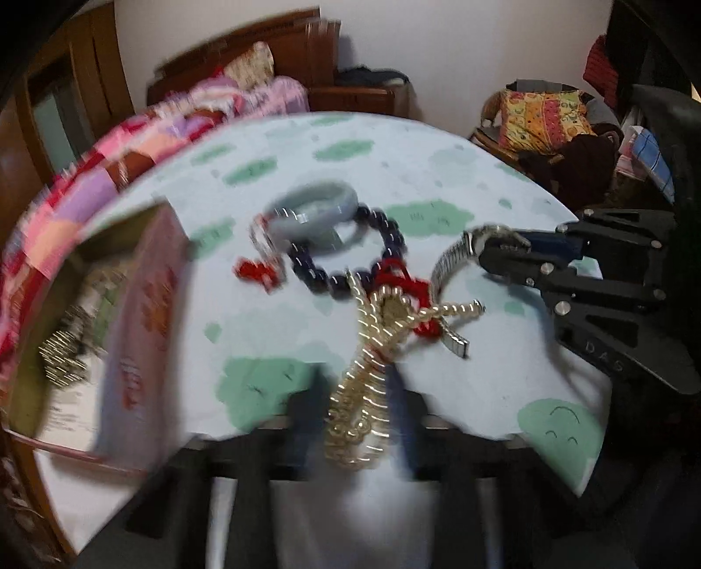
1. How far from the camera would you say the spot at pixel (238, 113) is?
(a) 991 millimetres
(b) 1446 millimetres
(a) 991 millimetres
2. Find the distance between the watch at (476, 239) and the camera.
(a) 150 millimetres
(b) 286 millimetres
(a) 150 millimetres
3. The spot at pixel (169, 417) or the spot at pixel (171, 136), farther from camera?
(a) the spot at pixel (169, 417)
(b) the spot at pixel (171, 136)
(b) the spot at pixel (171, 136)
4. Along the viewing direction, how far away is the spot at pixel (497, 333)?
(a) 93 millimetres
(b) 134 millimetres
(b) 134 millimetres
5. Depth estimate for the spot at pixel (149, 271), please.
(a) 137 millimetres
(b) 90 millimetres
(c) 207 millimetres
(a) 137 millimetres
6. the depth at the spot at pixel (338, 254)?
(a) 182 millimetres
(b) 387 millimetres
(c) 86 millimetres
(a) 182 millimetres
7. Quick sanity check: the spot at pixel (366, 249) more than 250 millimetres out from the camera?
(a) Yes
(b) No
(b) No
